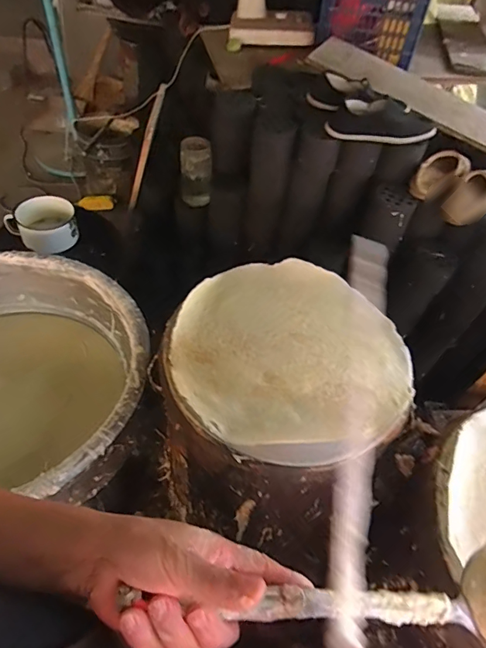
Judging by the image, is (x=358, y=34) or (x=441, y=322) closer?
(x=441, y=322)

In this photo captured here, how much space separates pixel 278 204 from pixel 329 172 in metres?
0.155

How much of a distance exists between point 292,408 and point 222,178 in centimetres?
76.7

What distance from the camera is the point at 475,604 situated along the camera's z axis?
357 mm

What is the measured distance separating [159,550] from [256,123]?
3.266ft

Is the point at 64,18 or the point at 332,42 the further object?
the point at 64,18

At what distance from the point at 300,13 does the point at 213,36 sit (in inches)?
12.46

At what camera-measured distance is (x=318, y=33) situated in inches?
54.16

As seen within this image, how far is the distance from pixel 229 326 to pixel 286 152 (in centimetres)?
56.4

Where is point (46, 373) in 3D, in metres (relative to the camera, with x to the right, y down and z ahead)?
(-0.435, 0.110, 0.974)

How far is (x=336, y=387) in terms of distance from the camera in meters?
0.635

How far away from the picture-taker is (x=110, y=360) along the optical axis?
1013 millimetres

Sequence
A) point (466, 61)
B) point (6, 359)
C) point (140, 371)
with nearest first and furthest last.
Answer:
point (140, 371) → point (6, 359) → point (466, 61)

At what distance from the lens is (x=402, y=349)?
70.1cm

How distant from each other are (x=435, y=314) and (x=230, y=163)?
25.79 inches

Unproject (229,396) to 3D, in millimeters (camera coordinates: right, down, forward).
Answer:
(-18, 102, 615)

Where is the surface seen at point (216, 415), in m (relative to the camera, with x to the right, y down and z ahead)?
(-0.035, 0.124, 0.592)

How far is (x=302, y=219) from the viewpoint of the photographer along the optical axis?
118.6cm

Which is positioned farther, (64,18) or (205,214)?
(64,18)

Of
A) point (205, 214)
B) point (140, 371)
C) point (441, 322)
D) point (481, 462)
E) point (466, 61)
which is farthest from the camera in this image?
point (466, 61)

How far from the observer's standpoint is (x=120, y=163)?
2.061 metres

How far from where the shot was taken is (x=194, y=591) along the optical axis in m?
0.261

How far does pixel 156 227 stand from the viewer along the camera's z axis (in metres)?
1.311
